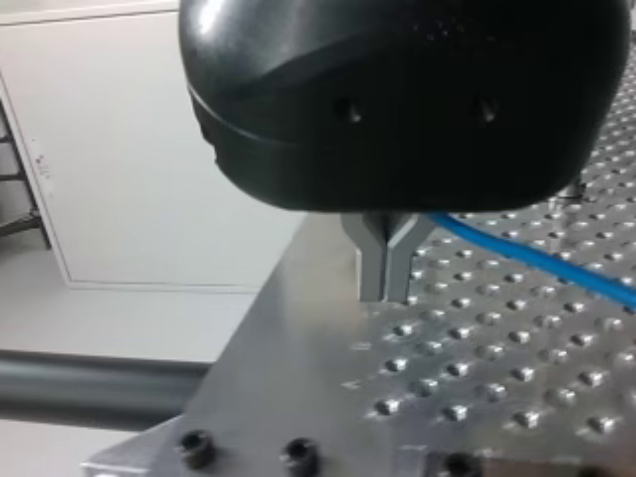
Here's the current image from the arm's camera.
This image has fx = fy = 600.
Seen from the camera, the point at (110, 293) lies at a depth of 1.6 m.
The segment joining the point at (0, 148) and the point at (531, 380) has a length of 1.9 m.
The estimated depth of the point at (72, 66) from the camera is 1.4 m.
The 3D distance between the point at (72, 66) and the point at (110, 293) comes to 0.6 m.
Of the two, the point at (0, 148) and the point at (531, 380), the farther is the point at (0, 148).
The picture puts the point at (148, 221) at a depth of 1.5 m.
